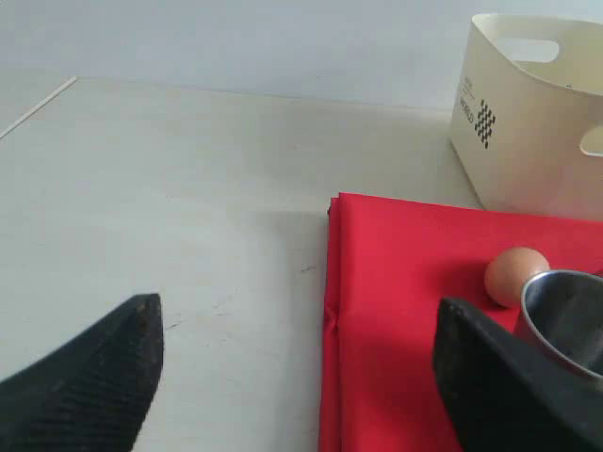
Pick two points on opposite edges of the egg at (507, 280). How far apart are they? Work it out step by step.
Actual size ≈ 4.6 cm
Endpoints: (493, 298), (533, 249)
Size in the image = √((533 − 493)² + (298 − 249)²) = 63 px
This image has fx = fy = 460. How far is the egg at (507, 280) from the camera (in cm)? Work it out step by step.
Depth = focal length × actual size / size in the image = 460 × 4.6 / 63 = 33.6 cm
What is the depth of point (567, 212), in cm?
42.2
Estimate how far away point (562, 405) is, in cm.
7.2
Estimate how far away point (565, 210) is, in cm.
42.1
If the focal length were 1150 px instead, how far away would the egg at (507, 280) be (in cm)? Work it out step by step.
Depth = focal length × actual size / size in the image = 1150 × 4.6 / 63 = 84.0 cm
